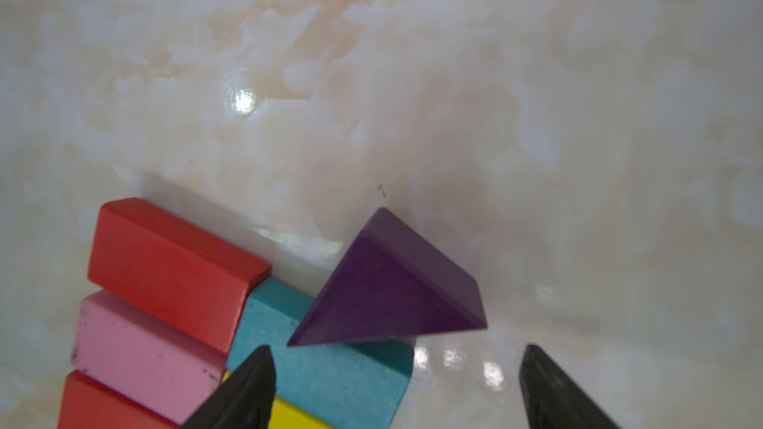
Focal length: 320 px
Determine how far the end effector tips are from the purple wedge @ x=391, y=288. 0.026 metres
